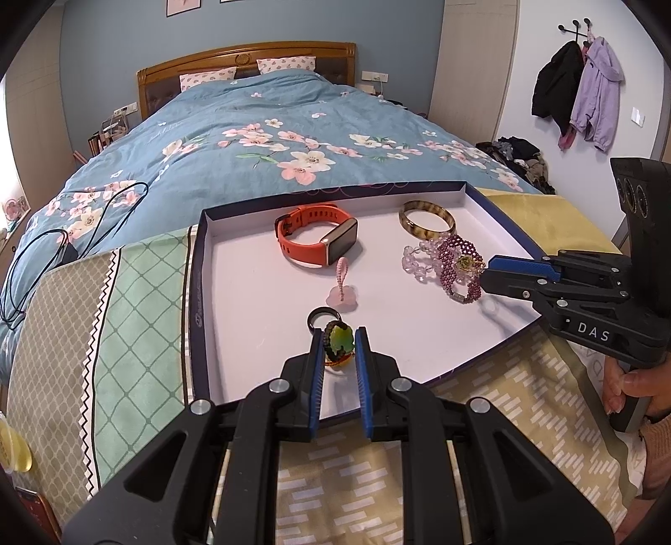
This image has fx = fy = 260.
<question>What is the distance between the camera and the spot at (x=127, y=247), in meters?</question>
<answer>0.202m.</answer>
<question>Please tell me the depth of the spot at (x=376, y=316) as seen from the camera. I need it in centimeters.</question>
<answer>17.6cm.</answer>
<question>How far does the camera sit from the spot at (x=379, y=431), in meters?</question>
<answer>0.066m.</answer>
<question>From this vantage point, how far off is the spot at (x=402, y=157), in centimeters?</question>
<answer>63.0cm.</answer>
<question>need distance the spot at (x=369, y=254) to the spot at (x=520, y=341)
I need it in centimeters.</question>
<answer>15.0cm.</answer>
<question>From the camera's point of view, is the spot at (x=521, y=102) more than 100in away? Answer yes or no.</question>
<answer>No.</answer>
